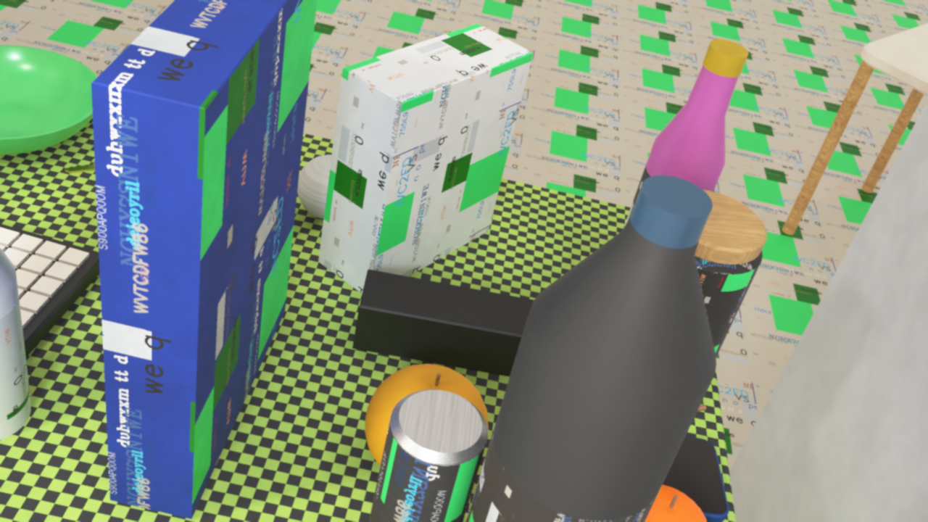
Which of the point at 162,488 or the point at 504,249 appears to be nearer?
the point at 162,488

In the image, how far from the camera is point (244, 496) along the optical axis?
0.62 metres

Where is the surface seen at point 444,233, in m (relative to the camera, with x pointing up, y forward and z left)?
(0.023, 0.837, 0.017)

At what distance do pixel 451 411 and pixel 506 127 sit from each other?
35.7 centimetres

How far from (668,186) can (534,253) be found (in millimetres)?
484

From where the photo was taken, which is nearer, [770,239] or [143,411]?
[143,411]

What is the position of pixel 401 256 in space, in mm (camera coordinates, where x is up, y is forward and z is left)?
(4, 800, 51)

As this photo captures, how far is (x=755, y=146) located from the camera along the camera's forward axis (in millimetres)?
2565

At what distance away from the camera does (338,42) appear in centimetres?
258.4

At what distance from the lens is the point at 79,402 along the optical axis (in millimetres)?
656

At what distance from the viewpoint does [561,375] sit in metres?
0.42

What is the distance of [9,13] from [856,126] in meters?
2.26

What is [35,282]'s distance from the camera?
719 millimetres

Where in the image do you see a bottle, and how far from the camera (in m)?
(606, 374), 0.413 m

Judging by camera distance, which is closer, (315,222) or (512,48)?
(512,48)

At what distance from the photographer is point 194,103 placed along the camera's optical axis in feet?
1.41

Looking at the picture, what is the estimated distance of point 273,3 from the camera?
0.53 m

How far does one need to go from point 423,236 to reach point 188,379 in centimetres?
31.6
